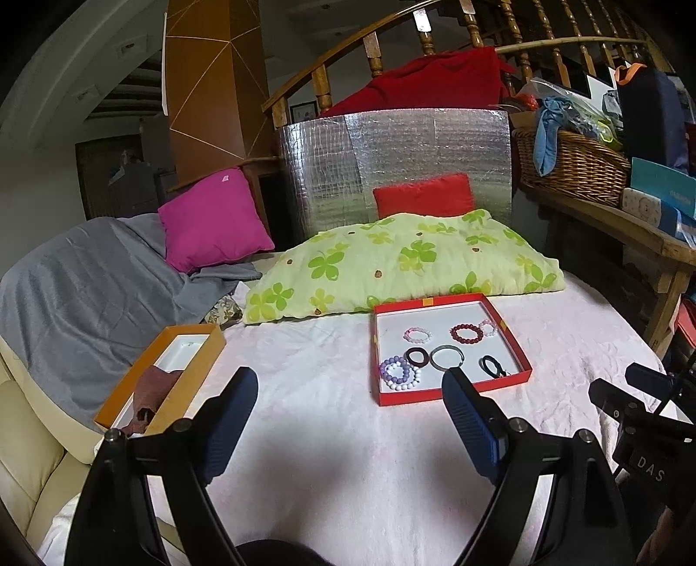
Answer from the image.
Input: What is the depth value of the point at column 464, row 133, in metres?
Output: 0.884 m
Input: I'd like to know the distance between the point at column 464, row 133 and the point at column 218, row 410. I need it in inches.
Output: 47.7 in
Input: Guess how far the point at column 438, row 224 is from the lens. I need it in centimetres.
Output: 82.6 cm
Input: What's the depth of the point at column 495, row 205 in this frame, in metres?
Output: 1.008 m
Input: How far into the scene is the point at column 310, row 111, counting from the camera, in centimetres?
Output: 350.6 cm
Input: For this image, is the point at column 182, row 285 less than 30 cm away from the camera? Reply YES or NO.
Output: NO
